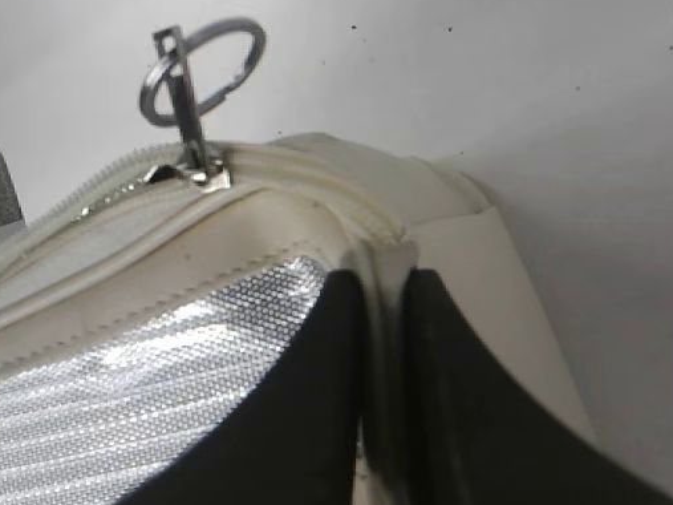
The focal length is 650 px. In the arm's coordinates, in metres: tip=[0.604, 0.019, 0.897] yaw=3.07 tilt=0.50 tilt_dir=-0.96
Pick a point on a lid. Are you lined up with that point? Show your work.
Lid: at (386, 295)
Spot straight below the gripper: (484, 246)
Error right in the image ≈ 0.004 m
Error up in the image ≈ 0.008 m (as if seen from straight overhead; perspective puts the point's pixel below the landing spot)
Image right, in the arm's axes = (cos(yaw), sin(yaw)) = (cos(3.07), sin(3.07)) = (-0.997, 0.072)
Image up, in the arm's axes = (-sin(yaw), cos(yaw)) = (-0.072, -0.997)
Move = error right × image right + error up × image up = 0.004 × (-0.997, 0.072) + 0.008 × (-0.072, -0.997) = (-0.005, -0.008) m
Goal = tip + move = (0.604, 0.019) + (-0.005, -0.008) = (0.599, 0.011) m
Distance to move = √((-0.005)² + (-0.008)²) = 0.009 m
Lined up (within 0.02 m)? 0.009 < 0.02, so yes
